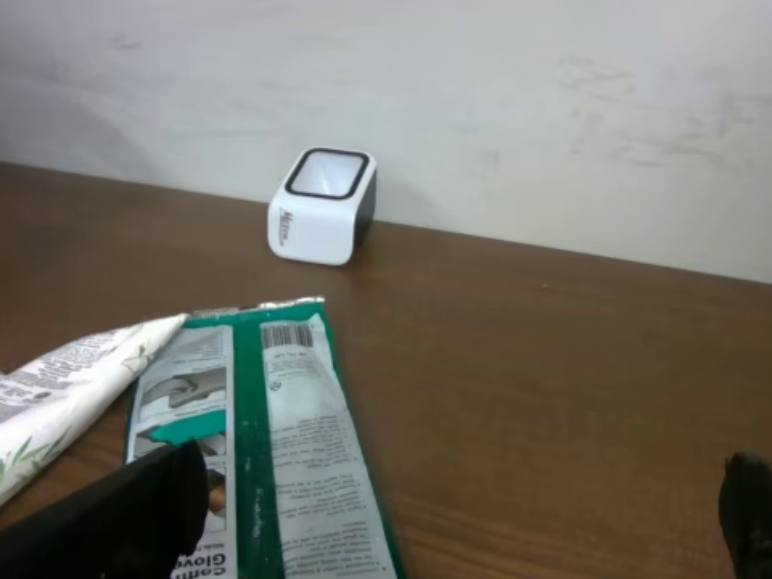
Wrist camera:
Were the teal packet at column 238, row 388 dragged directly toward the gripper, would it drift left or right in this view?
right

To slide the teal packet at column 238, row 388 toward the centre of the photo, which side of it should I push, right or left?
left

